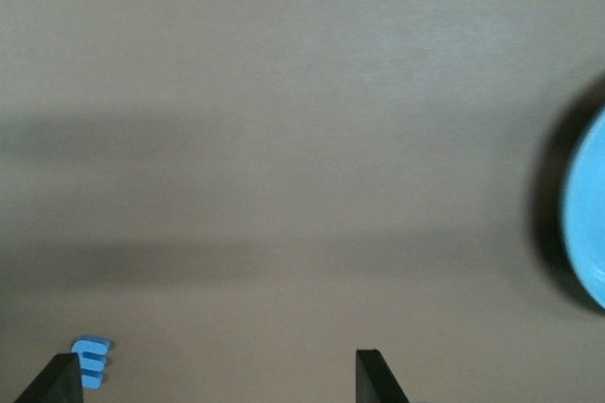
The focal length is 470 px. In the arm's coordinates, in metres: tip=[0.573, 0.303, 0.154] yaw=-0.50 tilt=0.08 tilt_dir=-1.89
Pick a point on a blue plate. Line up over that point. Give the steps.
Blue plate: at (597, 211)
Going straight down, the gripper lands at: (228, 230)
Error right in the picture ≈ 0.256 m
Error up in the picture ≈ 0.010 m
Picture right, in the arm's axes = (cos(yaw), sin(yaw)) = (cos(-0.50), sin(-0.50)) = (0.878, -0.479)
Picture up, in the arm's axes = (-sin(yaw), cos(yaw)) = (0.479, 0.878)
Move = error right × picture right + error up × picture up = 0.256 × (0.878, -0.479) + 0.010 × (0.479, 0.878) = (0.230, -0.114) m
Target = tip + move = (0.573, 0.303) + (0.230, -0.114) = (0.803, 0.189) m
Distance to move = √(0.230² + (-0.114)²) = 0.257 m
Lined up before moving (within 0.02 m)? 0.257 ≥ 0.02, so no
